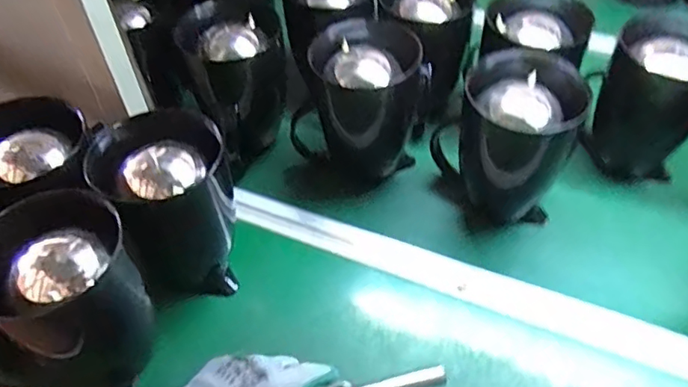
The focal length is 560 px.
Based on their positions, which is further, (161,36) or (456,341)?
(161,36)

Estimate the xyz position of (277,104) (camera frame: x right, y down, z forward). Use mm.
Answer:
(-92, -122, 766)

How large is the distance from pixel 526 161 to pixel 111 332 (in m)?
0.469

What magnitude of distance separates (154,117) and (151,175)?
65mm

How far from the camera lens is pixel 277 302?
25.12 inches

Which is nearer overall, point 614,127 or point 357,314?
point 357,314

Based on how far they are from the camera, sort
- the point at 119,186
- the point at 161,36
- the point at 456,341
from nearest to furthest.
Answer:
the point at 119,186 < the point at 456,341 < the point at 161,36

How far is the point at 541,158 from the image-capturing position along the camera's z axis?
24.46 inches

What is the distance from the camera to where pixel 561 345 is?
596 mm

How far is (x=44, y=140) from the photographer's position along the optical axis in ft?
1.868

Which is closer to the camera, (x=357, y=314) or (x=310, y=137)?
(x=357, y=314)

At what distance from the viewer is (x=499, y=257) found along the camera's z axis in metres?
0.731

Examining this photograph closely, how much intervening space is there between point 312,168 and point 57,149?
306 mm

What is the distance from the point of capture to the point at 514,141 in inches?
24.23

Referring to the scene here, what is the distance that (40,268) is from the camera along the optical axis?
47.9 cm

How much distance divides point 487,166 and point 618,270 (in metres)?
0.222

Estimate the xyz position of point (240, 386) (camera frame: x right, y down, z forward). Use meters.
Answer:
(-0.086, 0.160, 0.462)

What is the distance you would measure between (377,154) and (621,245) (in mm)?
324

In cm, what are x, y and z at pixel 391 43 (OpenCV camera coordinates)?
(6.0, -19.1, 70.8)

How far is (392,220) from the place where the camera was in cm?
76.4

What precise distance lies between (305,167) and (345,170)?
5.4cm

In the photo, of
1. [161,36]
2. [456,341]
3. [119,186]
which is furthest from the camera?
[161,36]

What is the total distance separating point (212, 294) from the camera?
0.641 metres
